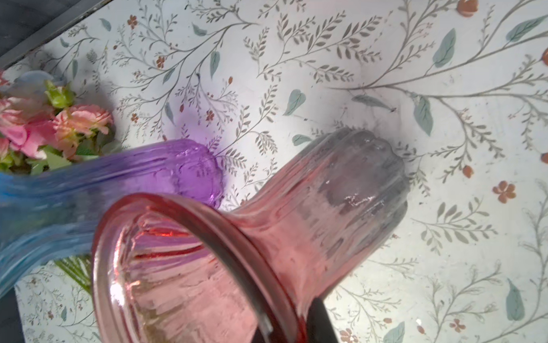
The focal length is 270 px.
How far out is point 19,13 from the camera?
0.486m

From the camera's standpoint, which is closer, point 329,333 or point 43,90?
point 329,333

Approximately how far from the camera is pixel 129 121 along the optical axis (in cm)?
42.0

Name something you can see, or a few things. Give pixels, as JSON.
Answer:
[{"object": "pink vase", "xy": [300, 225]}]

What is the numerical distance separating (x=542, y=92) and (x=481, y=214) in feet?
0.338

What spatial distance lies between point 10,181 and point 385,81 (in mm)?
297

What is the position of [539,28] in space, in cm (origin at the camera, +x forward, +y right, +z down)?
(19.0, 20.9, -10.5)

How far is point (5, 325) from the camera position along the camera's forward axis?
0.665m

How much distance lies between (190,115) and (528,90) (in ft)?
1.162

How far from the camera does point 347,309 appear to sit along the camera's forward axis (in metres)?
0.294

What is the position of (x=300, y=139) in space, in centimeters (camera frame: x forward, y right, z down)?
(29.6, 3.0, -3.3)

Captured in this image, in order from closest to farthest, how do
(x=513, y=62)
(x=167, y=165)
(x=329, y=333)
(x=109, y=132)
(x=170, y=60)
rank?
(x=329, y=333)
(x=513, y=62)
(x=167, y=165)
(x=170, y=60)
(x=109, y=132)

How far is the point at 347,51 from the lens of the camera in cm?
26.0

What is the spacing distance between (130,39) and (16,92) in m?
0.190

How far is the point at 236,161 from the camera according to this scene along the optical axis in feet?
1.111

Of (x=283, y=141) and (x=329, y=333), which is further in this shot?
(x=283, y=141)

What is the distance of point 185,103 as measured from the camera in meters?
0.365

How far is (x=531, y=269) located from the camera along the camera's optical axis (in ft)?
0.698
